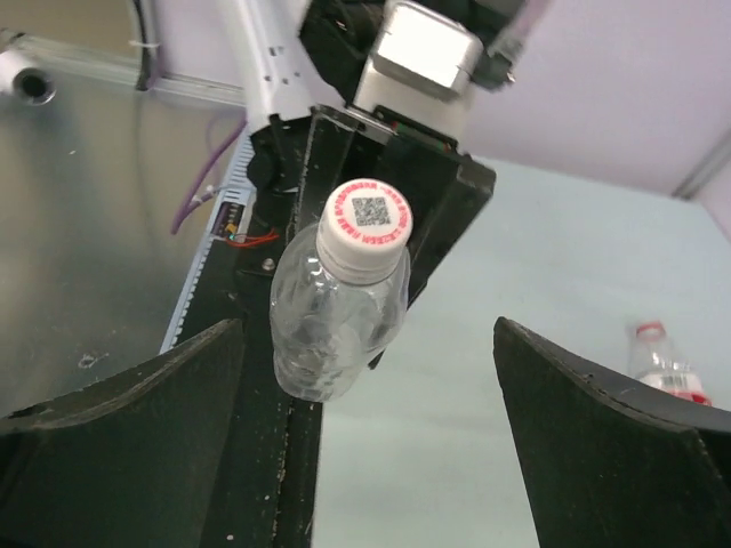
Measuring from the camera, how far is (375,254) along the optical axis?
0.14 m

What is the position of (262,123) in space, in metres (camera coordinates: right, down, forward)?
(-0.110, -0.155, 0.451)

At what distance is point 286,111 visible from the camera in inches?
17.72

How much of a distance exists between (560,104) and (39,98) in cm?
81.0

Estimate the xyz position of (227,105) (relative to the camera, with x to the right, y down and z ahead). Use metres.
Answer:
(-0.233, -0.279, 0.726)

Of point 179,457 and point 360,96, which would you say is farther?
point 360,96

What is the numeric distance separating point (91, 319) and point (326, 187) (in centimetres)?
32.7

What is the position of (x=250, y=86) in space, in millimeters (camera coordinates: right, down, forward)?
(-121, -193, 449)

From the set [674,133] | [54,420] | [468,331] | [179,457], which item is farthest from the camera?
[674,133]

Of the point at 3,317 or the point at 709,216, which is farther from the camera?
the point at 709,216

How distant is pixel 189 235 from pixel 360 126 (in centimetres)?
36.4

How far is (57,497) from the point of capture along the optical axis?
0.06 m

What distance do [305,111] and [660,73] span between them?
2.056ft

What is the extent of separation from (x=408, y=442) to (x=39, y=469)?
0.40 meters

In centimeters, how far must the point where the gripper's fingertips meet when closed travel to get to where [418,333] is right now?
37.0

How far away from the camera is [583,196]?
778 mm

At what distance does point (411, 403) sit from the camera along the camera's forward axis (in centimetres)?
45.3

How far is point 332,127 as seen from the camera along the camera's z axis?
0.724 ft

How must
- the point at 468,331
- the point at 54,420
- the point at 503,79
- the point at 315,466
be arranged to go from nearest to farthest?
the point at 54,420, the point at 503,79, the point at 315,466, the point at 468,331

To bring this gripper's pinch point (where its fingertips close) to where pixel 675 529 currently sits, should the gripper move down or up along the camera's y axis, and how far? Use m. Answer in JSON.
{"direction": "down", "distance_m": 0.020}

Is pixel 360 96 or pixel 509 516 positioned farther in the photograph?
pixel 509 516

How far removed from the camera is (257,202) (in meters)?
0.52

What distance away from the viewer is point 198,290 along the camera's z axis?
479 millimetres

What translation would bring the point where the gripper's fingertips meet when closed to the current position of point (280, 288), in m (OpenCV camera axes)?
(-0.037, -0.012, 0.038)

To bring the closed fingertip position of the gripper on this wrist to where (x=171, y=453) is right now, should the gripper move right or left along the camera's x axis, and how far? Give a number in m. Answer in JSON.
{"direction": "left", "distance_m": 0.042}

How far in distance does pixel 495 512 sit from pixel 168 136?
2.064 feet

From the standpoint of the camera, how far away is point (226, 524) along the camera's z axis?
346mm
